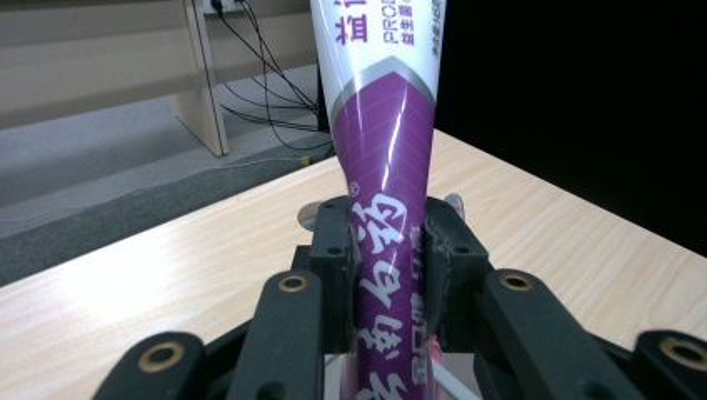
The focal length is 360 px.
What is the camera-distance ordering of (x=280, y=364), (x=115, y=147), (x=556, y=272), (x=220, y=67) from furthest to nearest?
(x=115, y=147)
(x=220, y=67)
(x=556, y=272)
(x=280, y=364)

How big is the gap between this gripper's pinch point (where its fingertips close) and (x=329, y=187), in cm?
30.2

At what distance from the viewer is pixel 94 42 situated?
1.13 meters

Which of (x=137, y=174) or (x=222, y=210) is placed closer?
(x=222, y=210)

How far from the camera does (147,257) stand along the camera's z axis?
1.026 feet

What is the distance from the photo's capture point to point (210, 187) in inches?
57.60

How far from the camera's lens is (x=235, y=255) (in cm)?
32.1

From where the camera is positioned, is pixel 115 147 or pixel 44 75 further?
pixel 115 147

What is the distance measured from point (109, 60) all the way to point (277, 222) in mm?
1199

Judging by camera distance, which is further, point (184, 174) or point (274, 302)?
point (184, 174)

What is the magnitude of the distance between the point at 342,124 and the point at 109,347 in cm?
25.6

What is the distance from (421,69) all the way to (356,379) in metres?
0.08

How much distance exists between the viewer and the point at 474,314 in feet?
0.24

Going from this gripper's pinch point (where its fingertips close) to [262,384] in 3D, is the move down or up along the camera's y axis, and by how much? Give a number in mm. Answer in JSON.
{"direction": "down", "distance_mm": 17}

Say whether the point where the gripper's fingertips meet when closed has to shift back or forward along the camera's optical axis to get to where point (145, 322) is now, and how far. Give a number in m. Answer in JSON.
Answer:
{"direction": "forward", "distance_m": 0.149}

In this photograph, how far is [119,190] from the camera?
4.607ft

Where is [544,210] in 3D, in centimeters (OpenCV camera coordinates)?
(20.9, 1.2, 39.5)

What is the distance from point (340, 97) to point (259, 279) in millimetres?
242

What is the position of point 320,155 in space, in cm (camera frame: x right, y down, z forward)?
(-15.3, -20.7, 169.0)

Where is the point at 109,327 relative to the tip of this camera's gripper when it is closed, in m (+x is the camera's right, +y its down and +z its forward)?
(-0.185, 0.084, 0.144)

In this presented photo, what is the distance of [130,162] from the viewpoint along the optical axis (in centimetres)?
156.6

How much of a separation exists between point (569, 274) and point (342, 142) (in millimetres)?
314

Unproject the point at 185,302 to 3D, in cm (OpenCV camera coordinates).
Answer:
(-13.0, 7.9, 27.9)

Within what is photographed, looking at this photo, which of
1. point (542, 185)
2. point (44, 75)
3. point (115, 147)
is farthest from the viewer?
point (115, 147)

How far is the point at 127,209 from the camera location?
1322 mm

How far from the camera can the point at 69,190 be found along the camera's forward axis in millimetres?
1383

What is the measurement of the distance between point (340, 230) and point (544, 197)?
400 millimetres
